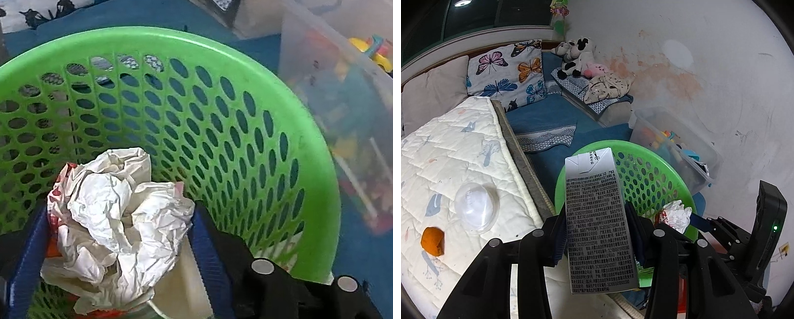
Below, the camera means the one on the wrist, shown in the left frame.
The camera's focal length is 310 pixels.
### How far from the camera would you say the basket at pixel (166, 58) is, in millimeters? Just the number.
253

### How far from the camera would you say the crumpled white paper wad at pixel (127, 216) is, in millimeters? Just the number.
106

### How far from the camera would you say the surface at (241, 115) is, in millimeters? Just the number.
256

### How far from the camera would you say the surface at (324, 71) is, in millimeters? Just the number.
451

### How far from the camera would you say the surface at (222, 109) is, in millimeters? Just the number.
267

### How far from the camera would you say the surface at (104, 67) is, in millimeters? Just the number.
253

